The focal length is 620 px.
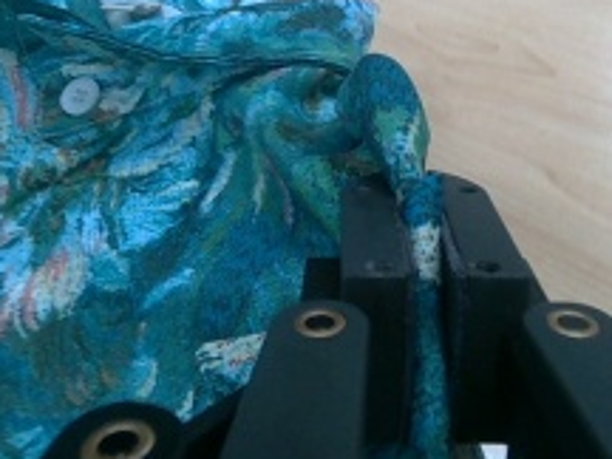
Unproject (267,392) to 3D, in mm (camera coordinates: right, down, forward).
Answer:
(-3, 16, 61)

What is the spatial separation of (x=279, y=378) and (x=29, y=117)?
0.531ft

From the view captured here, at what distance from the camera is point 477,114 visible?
0.225 metres

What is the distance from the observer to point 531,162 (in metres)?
0.210

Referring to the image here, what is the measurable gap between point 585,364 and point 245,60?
0.405 ft

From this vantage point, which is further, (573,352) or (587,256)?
(587,256)

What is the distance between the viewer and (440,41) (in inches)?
9.87

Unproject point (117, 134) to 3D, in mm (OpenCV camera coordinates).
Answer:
(-55, -28, 184)

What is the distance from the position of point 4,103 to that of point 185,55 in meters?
0.066

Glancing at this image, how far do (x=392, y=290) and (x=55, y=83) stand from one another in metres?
0.156

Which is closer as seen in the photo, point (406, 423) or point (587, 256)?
point (406, 423)

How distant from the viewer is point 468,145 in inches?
8.55

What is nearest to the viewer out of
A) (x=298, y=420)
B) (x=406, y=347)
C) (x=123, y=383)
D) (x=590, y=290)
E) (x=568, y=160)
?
(x=298, y=420)

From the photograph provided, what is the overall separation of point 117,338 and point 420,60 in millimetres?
159

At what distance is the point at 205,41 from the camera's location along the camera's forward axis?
0.546ft

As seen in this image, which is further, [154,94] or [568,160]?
[568,160]

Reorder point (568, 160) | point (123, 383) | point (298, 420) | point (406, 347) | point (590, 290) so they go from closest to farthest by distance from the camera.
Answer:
point (298, 420) → point (406, 347) → point (123, 383) → point (590, 290) → point (568, 160)

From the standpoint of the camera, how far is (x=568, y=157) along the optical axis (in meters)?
0.210

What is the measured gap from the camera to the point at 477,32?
252 millimetres

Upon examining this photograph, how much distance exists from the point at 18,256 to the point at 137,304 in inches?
1.69

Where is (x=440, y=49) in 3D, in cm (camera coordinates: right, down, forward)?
(5.6, -7.5, 24.7)

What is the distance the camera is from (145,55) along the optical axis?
17.9 cm

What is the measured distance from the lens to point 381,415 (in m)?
0.078
